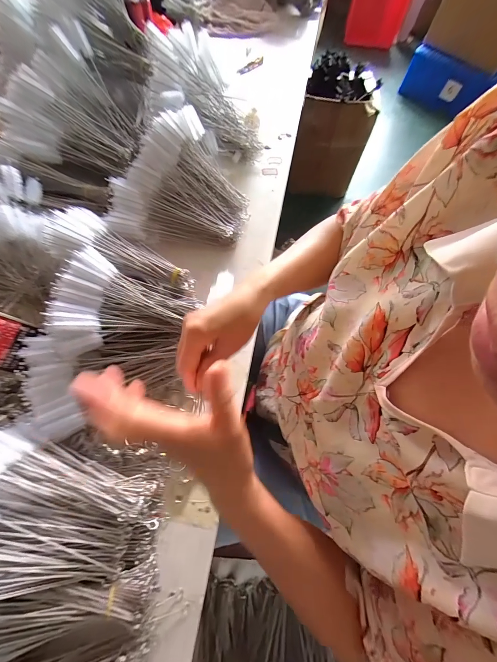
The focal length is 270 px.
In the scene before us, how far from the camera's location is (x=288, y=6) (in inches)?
34.86

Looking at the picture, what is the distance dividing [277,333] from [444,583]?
1.216 feet

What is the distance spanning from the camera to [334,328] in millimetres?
262

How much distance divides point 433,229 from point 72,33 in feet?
2.28

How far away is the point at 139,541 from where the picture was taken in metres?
0.33

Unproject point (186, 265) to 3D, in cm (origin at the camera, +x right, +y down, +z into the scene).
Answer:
(-11.5, -12.2, 49.3)

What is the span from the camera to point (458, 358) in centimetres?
19.0

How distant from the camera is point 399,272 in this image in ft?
0.73

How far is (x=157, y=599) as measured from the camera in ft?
1.04

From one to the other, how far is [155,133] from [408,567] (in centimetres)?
62.7

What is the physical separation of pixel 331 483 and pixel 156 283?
1.146 ft

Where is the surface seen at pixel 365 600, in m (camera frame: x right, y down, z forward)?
(0.107, 0.246, 0.246)

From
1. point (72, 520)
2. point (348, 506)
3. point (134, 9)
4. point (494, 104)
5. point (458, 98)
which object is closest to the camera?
point (494, 104)

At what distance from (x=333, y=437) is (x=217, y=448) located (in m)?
0.11

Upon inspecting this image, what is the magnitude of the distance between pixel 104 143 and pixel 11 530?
0.63m

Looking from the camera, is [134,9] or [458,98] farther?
[458,98]

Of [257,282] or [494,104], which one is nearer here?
[494,104]

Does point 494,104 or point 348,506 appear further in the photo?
point 348,506

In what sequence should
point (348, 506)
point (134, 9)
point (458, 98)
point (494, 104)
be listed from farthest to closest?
point (458, 98) → point (134, 9) → point (348, 506) → point (494, 104)

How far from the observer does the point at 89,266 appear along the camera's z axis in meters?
0.37

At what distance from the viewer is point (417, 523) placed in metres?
0.19

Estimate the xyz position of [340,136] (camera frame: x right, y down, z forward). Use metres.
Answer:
(0.391, -0.830, 1.143)

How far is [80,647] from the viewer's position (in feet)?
0.93
